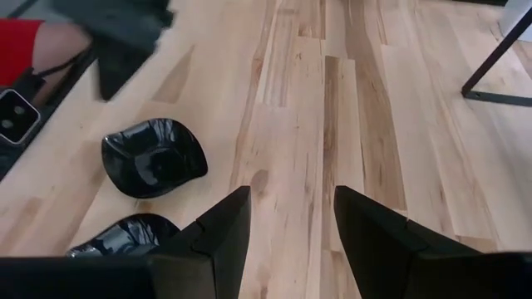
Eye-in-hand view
Straight-line range from the fingertips to the glossy black leaf-shaped mini plate seen at x=152, y=153: 21.9 centimeters.
